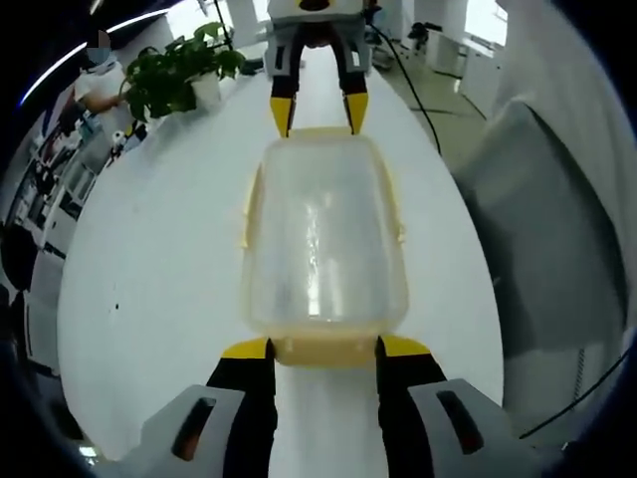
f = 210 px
[request] How do the spot at pixel column 200, row 277 and the spot at pixel column 392, row 145 compare, which is closer to the camera?
[reply] Pretty sure it's the spot at pixel column 200, row 277.
[request] Compute the depth of the spot at pixel column 217, row 113 in camera coordinates.
[reply] 44.4 centimeters.
[request] Compute the depth of the spot at pixel column 330, row 418 in camera coordinates.
[reply] It's roughly 15.8 centimeters from the lens.
[request] Guess how far the spot at pixel column 353, row 189 is from the lens.
[reply] Approximately 22.8 centimeters.
[request] Distance of the spot at pixel column 415, row 129 from the lens?
[reply] Approximately 33.4 centimeters.
[request] I want to know how far the spot at pixel column 415, row 129 is from the spot at pixel column 465, row 370.
[reply] I'd say 39.4 centimeters.
[request] Next, the distance between the spot at pixel column 330, row 418 and the spot at pixel column 392, row 145.
[reply] Looks like 38.8 centimeters.
